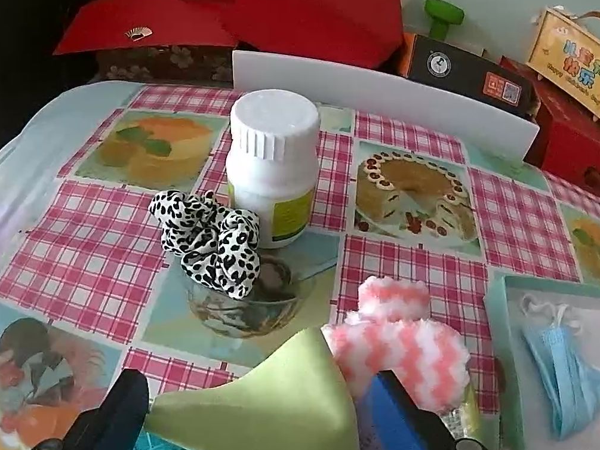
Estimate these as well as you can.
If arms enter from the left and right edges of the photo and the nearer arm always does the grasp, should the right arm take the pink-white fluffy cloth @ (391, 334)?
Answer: yes
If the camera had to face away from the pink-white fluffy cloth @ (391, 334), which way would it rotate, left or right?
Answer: left
